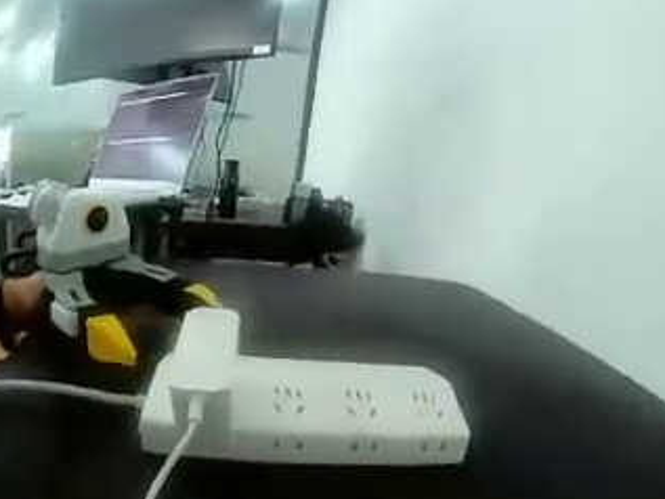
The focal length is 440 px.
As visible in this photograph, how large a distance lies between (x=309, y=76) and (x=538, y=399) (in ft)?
9.137

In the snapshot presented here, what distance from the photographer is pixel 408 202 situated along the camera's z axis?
4.127 ft

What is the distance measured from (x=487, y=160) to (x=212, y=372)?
0.816 meters

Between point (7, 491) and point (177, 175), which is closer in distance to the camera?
point (7, 491)

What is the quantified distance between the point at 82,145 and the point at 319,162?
5.532 feet

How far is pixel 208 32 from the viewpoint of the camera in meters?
0.720

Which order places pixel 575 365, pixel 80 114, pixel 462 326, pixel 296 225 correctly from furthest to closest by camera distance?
pixel 80 114, pixel 296 225, pixel 462 326, pixel 575 365

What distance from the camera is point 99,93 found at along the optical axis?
2.664 metres

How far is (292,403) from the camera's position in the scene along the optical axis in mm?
251

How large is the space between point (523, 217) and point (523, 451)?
555mm

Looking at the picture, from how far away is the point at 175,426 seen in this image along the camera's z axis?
22.1 cm

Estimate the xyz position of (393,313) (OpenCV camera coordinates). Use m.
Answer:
(0.083, 0.086, 0.594)

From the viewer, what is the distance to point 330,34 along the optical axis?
8.309 feet

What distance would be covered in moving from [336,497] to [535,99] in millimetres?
758

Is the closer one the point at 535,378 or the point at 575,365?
the point at 535,378

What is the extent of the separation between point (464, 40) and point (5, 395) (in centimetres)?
111.5

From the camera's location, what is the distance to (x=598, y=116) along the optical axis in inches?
22.39

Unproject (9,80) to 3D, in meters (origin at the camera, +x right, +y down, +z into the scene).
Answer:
(-2.306, -1.375, 2.454)

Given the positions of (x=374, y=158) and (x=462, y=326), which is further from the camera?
(x=374, y=158)

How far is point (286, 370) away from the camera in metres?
0.291

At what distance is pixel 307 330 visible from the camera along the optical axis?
1.570ft

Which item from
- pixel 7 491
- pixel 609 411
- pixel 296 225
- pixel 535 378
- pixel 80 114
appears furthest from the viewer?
pixel 80 114

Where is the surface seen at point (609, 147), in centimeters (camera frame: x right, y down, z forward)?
(39.8, -16.7, 54.8)
